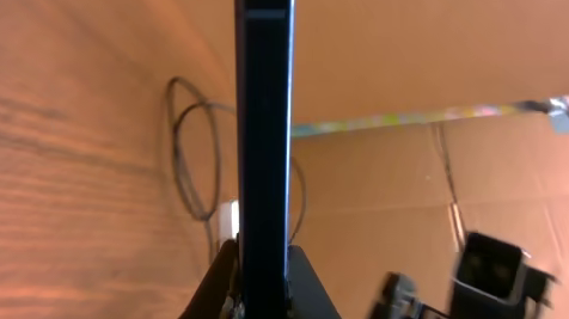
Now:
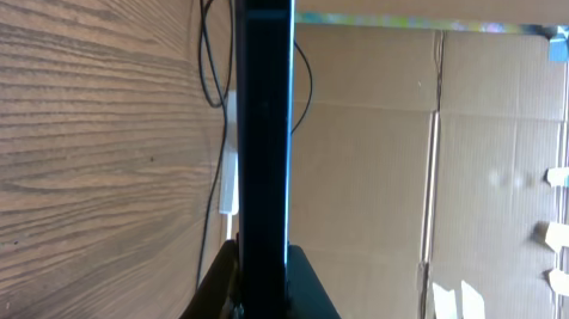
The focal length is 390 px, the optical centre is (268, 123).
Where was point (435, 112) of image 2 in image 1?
[453, 205]
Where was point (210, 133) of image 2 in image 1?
[196, 249]
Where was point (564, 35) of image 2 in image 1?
[561, 106]
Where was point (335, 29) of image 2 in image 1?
[331, 137]
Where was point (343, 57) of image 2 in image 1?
[344, 163]
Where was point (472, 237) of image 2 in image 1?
out of view
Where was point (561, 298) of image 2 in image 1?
out of view
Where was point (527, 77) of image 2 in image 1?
[539, 153]
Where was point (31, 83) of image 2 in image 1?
out of view
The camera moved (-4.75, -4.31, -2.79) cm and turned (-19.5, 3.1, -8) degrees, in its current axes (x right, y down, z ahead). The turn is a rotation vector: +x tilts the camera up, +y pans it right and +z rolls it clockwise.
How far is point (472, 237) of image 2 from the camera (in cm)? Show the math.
Match in image 1: out of view, so can't triangulate
Depth ~ 96.3 cm
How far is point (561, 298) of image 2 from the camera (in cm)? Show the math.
Match in image 1: out of view, so can't triangulate
Depth ~ 92.3 cm
